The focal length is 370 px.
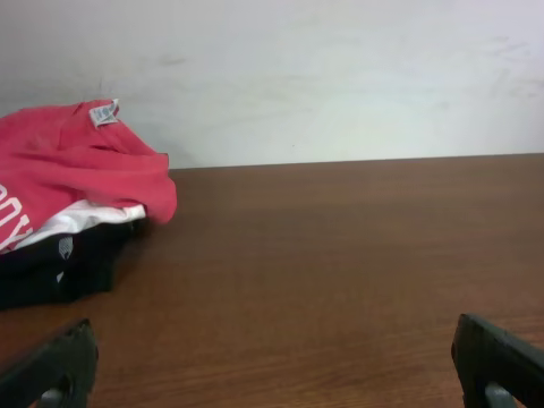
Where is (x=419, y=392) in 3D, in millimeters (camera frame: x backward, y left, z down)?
(-265, -108, 138)

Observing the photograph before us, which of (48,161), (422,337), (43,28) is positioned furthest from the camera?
(43,28)

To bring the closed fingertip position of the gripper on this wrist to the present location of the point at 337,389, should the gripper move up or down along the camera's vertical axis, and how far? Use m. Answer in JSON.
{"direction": "down", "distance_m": 0.102}

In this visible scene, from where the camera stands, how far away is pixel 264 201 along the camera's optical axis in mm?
522

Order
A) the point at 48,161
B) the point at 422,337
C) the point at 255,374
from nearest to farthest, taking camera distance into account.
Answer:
the point at 255,374 → the point at 422,337 → the point at 48,161

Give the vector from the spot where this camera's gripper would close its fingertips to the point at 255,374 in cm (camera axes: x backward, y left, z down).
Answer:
(-18.3, 1.3, 9.5)

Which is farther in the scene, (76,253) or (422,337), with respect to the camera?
(76,253)

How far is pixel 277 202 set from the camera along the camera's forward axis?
519mm

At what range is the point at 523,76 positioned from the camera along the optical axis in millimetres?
636

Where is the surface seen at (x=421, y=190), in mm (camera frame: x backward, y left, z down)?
(-558, -228, -20)

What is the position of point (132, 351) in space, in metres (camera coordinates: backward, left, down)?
(-0.296, 0.112, 0.119)

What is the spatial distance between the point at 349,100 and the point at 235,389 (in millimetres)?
486

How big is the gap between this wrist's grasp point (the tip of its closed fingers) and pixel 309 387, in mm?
203

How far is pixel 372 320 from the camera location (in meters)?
0.327

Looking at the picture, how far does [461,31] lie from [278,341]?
1.861ft

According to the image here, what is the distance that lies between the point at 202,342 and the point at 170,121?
1.263 feet

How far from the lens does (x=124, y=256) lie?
0.407 m

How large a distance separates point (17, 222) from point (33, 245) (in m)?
0.028

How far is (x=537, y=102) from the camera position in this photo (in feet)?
2.179

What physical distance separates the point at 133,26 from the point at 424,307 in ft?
1.676

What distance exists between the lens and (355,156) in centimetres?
66.0

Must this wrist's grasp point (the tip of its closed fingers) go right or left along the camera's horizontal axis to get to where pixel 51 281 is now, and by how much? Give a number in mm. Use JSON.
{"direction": "left", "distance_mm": 200}

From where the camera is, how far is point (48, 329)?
0.316 metres

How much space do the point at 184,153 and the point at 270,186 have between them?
6.36 inches

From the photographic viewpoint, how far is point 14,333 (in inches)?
12.22

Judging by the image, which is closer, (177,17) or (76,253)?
(76,253)
